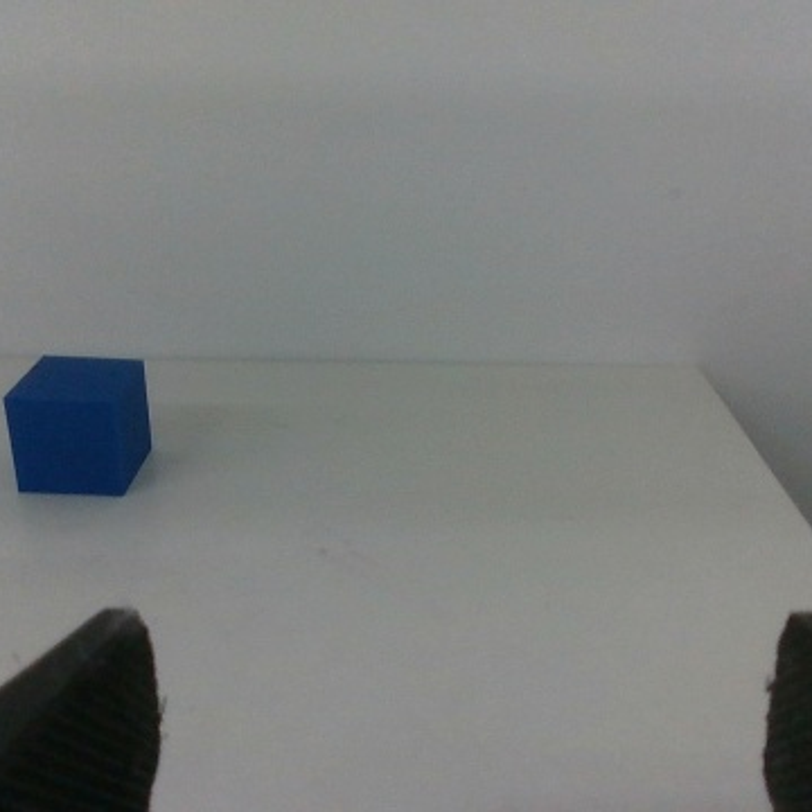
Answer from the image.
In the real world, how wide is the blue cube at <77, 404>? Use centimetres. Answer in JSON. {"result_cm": 6.7}
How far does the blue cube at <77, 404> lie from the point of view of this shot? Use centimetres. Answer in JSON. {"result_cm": 47.5}
